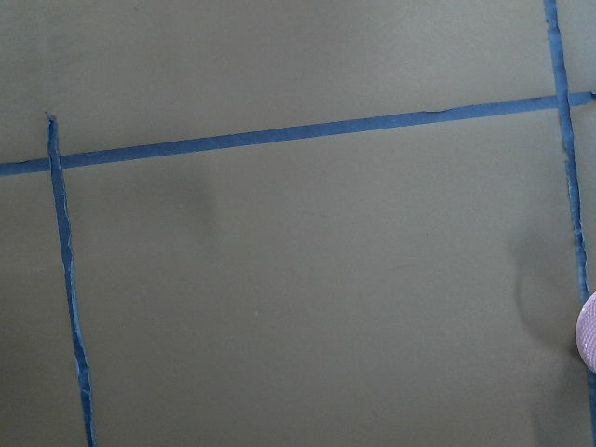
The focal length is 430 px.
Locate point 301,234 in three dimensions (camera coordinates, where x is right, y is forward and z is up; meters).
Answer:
(0.002, 0.341, -0.006)

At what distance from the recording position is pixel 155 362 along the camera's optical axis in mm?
341

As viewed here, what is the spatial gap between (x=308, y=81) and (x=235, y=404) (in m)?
0.261

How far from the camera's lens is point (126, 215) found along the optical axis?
0.340m

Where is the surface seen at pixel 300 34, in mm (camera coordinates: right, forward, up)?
(1, 339, 150)

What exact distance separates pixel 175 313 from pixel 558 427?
31.9 cm

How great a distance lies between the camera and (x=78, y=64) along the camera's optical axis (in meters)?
0.338

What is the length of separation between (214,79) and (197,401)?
0.833 ft

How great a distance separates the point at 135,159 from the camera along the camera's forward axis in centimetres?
33.9

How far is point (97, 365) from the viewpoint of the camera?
0.341 metres

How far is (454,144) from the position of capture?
0.341 meters

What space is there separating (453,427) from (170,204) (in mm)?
285

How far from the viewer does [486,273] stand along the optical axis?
34.3cm

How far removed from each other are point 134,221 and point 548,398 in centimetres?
35.8

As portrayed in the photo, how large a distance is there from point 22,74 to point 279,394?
0.323 meters

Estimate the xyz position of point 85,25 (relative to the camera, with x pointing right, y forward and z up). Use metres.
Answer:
(-0.167, 0.337, 0.157)

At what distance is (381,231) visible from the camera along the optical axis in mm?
342

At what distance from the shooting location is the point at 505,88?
1.118 ft
